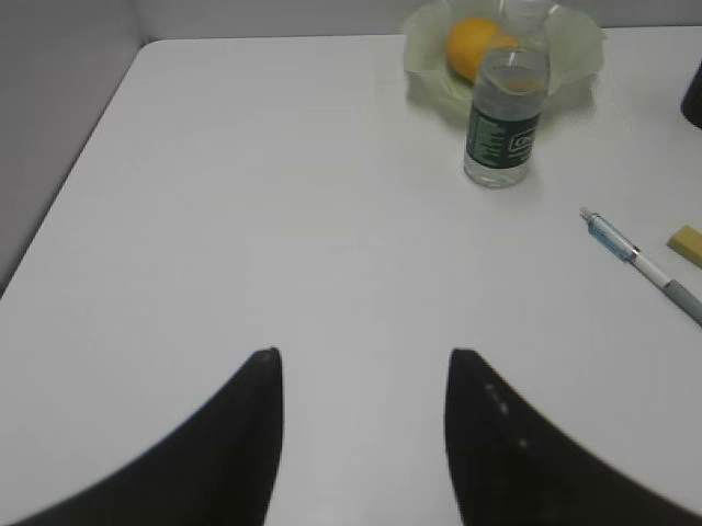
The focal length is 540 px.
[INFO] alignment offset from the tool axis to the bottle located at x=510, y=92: 12.1 cm right, 3.1 cm up
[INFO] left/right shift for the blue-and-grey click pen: 20.3 cm right
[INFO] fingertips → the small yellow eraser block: 41.4 cm
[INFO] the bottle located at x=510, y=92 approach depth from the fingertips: 34.1 cm
